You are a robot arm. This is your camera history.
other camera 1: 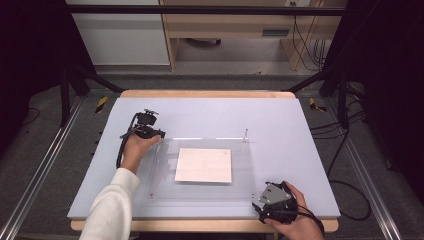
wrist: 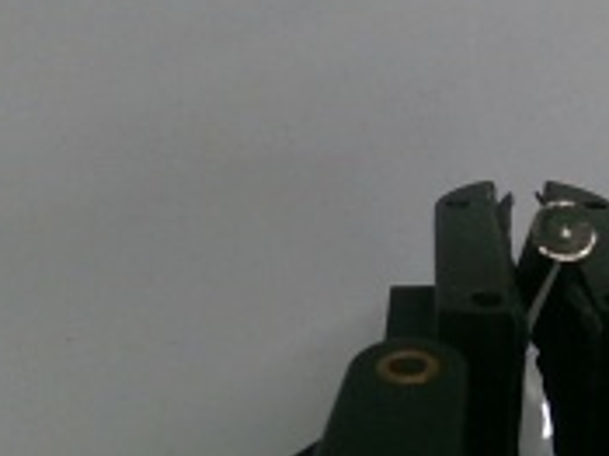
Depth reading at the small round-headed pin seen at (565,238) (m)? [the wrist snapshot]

0.086

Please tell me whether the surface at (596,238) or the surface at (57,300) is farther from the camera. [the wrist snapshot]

surface at (57,300)

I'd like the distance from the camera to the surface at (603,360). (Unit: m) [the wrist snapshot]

0.074

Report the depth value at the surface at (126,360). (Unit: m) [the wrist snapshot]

0.133

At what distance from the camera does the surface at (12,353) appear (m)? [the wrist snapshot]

0.135

